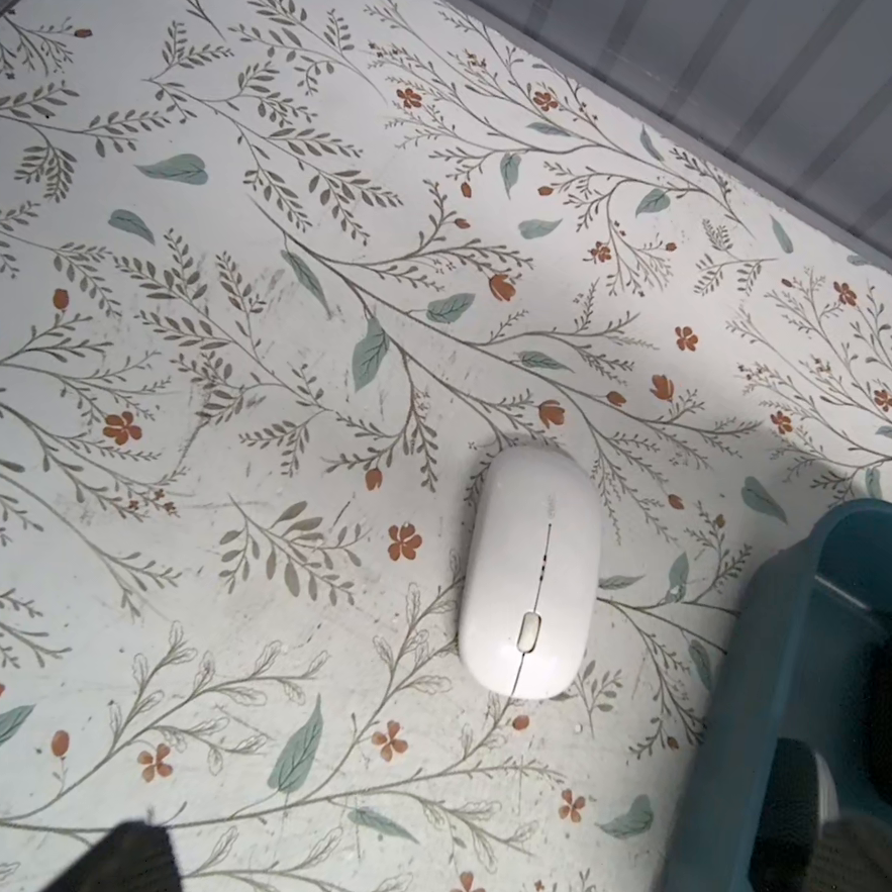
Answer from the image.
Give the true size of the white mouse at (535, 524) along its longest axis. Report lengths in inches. Roughly 4.1 in at its longest.
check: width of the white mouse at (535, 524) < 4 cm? no
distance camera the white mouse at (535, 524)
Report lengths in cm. Its depth is about 29.9 cm.
